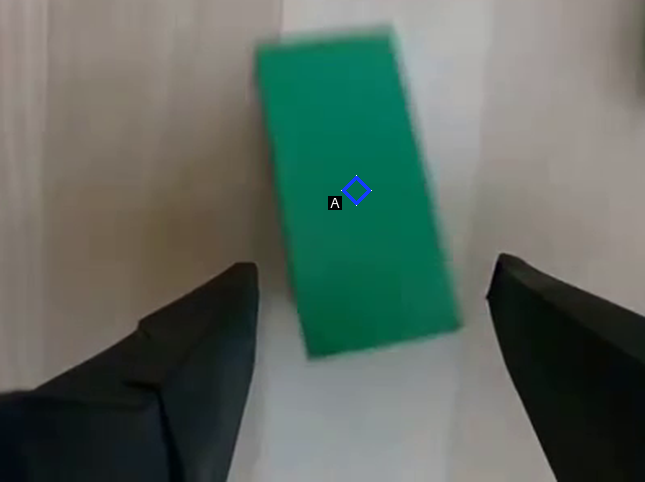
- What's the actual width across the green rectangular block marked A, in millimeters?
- 28 mm.
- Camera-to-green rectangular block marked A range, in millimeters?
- 100 mm.
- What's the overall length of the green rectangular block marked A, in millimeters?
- 63 mm.
